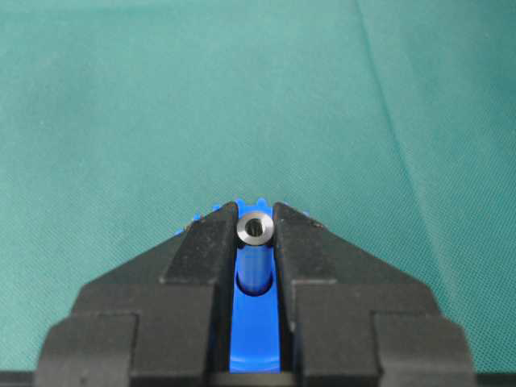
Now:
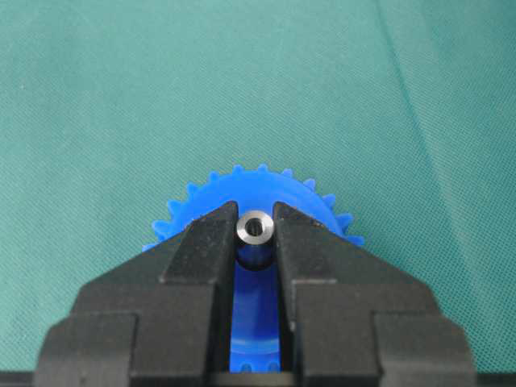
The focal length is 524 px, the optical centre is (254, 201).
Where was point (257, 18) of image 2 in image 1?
[257, 60]
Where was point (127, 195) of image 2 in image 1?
[138, 223]
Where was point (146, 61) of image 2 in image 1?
[155, 99]
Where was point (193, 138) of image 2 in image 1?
[198, 170]
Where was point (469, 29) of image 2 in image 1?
[451, 69]
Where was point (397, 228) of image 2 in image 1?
[383, 254]
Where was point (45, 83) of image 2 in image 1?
[63, 119]
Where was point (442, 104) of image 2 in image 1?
[425, 139]
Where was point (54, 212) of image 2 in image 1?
[72, 238]
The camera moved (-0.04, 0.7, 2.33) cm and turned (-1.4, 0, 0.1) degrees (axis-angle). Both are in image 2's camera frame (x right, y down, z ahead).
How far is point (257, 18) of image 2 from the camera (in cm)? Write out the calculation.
In image 1: (257, 60)
Lens distortion: small
Corrected for the turn = (257, 60) rotated by (1.4, 0, -0.1) degrees = (257, 46)
Parallax in y = 46 − 18 = 28 px
Pixels from centre = 46 − 201 = -155 px
Depth = (focal length × move down − pixels from centre × move ahead) / parallax = (524 × 0.7 − (-155) × 2.33) / 28 = (366.8 − (-361.15)) / 28 = 727.95 / 28 = 26.0 cm
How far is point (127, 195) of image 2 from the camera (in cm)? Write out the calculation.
In image 1: (138, 223)
Lens distortion: small
Corrected for the turn = (138, 223) rotated by (1.4, 0, -0.1) degrees = (138, 210)
Parallax in y = 210 − 195 = 15 px
Pixels from centre = 210 − 201 = 9 px
Depth = (focal length × move down − pixels from centre × move ahead) / parallax = (524 × 0.7 − 9 × 2.33) / 15 = (366.8 − 20.97) / 15 = 345.83 / 15 = 23.1 cm
